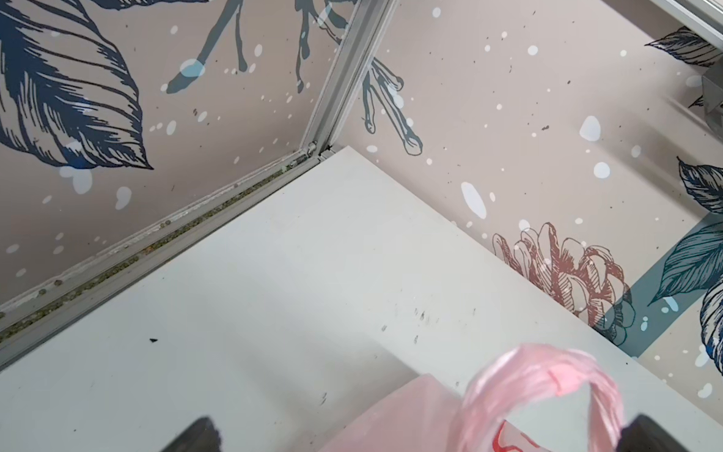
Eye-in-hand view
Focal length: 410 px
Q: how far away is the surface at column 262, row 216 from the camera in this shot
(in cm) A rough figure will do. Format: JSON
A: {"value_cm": 51}
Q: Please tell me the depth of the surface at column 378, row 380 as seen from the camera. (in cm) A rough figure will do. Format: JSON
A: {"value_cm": 42}
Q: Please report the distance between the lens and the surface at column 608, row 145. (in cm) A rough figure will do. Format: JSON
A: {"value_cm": 55}
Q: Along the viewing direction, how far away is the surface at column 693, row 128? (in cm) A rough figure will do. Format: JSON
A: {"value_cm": 49}
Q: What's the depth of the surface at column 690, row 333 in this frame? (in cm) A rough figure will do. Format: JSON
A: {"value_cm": 60}
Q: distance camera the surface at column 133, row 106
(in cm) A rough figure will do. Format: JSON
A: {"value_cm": 37}
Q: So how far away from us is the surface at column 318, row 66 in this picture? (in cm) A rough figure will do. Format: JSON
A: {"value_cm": 60}
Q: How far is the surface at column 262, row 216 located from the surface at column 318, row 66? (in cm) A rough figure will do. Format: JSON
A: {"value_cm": 23}
